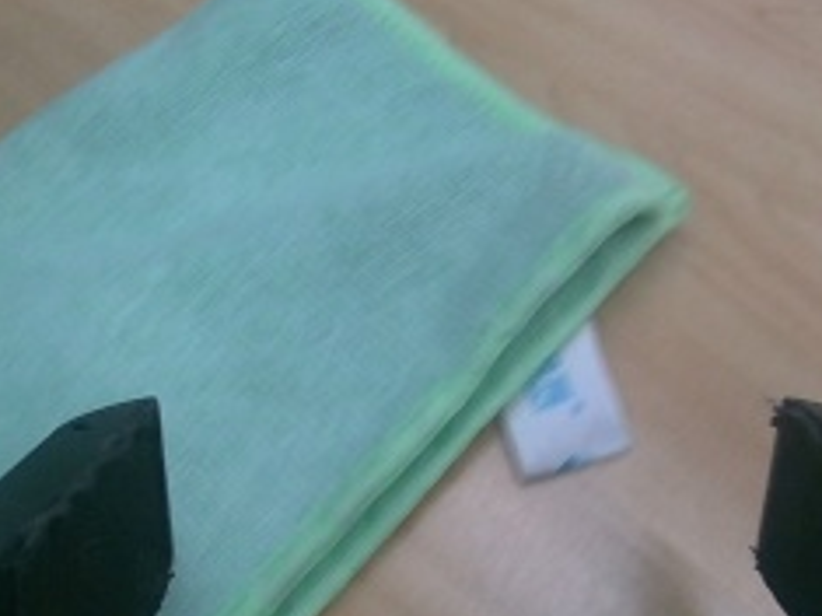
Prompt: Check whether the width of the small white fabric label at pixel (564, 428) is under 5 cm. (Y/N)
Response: Y

